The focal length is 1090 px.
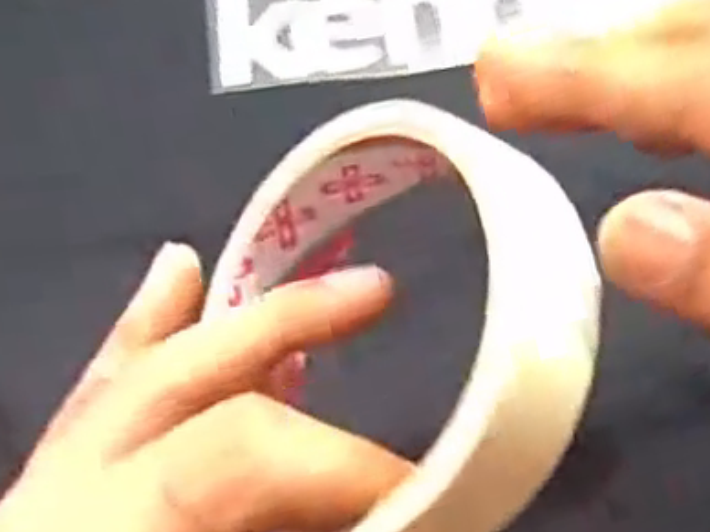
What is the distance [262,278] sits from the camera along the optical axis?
24.7 cm

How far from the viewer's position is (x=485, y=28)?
384 mm

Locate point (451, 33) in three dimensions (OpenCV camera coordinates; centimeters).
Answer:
(3.4, -8.2, 38.5)

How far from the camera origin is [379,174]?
0.791 feet

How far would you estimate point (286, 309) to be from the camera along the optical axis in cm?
23.1

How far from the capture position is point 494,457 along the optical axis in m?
0.20

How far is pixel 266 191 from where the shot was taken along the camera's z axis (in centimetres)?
24.3

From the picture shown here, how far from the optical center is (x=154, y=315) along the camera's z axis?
0.25 meters

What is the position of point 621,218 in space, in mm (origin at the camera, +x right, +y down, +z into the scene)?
(47, -8, 187)

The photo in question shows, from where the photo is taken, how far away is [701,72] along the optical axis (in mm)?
195

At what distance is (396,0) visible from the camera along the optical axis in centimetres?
39.3

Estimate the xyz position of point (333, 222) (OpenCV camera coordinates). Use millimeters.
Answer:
(-4, -10, 247)
